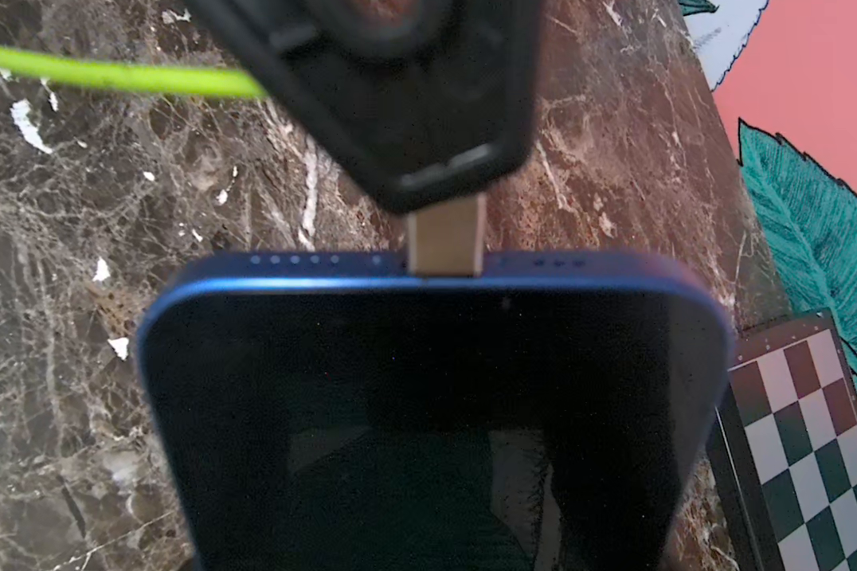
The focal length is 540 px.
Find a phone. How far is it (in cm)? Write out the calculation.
Position in the image: (521, 432)
Edges: (179, 497), (679, 497)
Size in the image = 679 - 179 = 500 px
True size: about 6.8 cm
Depth = focal length * true size / size in the image = 540 * 6.8 / 500 = 7.3 cm
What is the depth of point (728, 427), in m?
0.33
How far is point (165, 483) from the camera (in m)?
0.20
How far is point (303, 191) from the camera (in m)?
0.25
